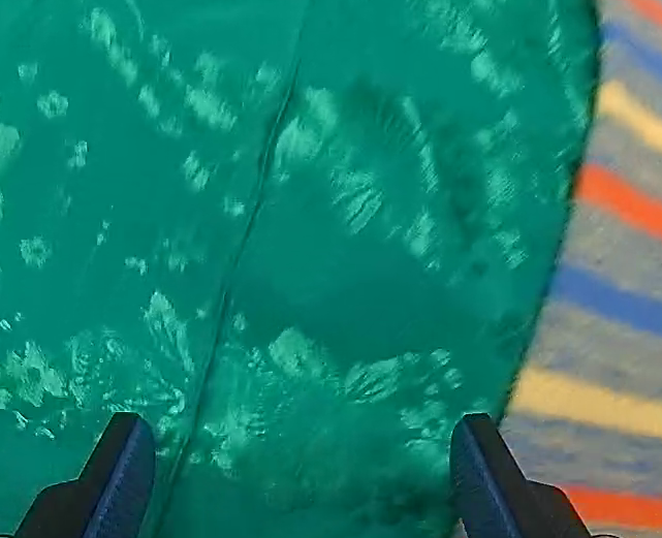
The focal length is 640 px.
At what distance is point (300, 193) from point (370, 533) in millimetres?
81

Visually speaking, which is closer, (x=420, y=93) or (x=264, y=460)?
(x=264, y=460)

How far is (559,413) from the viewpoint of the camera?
0.459 ft

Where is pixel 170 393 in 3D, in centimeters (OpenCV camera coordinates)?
(-3.6, 2.8, 13.9)

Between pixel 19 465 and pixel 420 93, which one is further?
pixel 420 93

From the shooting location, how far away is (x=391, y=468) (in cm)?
13.8

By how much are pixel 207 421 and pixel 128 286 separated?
0.119 ft

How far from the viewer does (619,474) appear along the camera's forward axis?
13.7cm

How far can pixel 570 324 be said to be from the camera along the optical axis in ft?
0.474

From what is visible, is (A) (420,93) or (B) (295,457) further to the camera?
(A) (420,93)

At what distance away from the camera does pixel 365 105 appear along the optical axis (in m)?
0.160

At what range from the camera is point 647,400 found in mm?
141

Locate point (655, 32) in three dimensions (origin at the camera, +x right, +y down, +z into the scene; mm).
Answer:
(103, -74, 172)

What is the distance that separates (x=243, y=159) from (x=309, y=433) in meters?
0.067

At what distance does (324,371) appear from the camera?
0.144 m

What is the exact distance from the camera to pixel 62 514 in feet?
0.272

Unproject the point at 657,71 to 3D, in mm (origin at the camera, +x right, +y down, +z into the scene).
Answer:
(98, -58, 166)

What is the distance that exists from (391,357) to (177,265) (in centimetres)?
5.4

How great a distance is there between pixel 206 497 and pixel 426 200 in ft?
0.283

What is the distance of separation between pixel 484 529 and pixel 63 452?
9.4cm

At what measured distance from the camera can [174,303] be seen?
0.473ft
